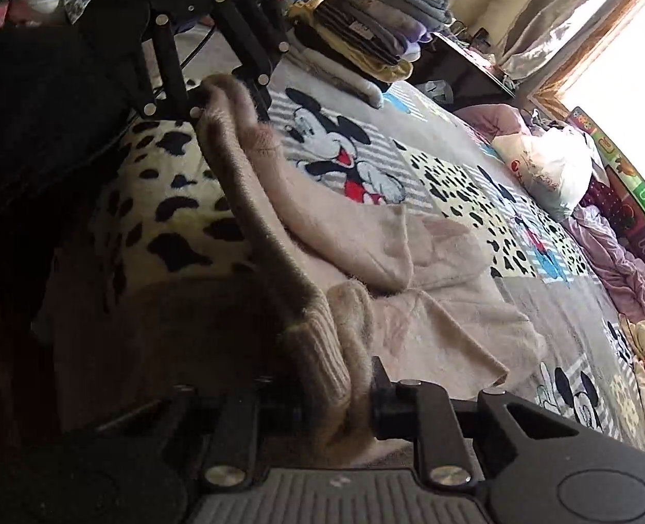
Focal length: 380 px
the spot at [168, 316] depth: 250mm
the spot at [572, 164] distance from viewpoint: 1056mm
measured depth of the spot at [576, 156]: 1077mm
far object the spot at [638, 198] vs the spot at [417, 95]: the spot at [638, 198]
dist the spot at [638, 198] to the spot at [598, 134]: 374mm
camera range to the spot at [194, 248]: 290mm
the spot at [598, 134] z distance from camera: 1427mm
3D distance between the spot at [576, 156] and the spot at [572, 164]: 59mm
